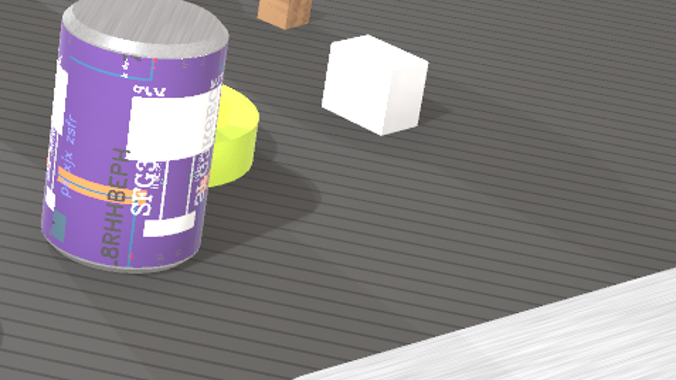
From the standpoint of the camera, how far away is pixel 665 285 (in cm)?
97.4

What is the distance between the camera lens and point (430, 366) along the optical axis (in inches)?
34.07

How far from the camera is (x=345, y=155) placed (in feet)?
3.58

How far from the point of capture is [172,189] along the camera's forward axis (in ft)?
3.00

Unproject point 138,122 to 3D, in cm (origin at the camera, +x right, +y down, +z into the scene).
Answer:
(-8.6, -2.9, 89.4)

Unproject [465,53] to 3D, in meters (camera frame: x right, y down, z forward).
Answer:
(0.078, -0.083, 1.269)

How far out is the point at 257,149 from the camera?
3.548 ft

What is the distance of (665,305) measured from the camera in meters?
0.95

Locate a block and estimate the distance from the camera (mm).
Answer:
(285, 3), 1255 mm

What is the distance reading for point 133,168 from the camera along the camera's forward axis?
903mm

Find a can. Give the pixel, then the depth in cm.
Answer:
[132,131], 89.6 cm

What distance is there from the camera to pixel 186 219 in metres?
0.93
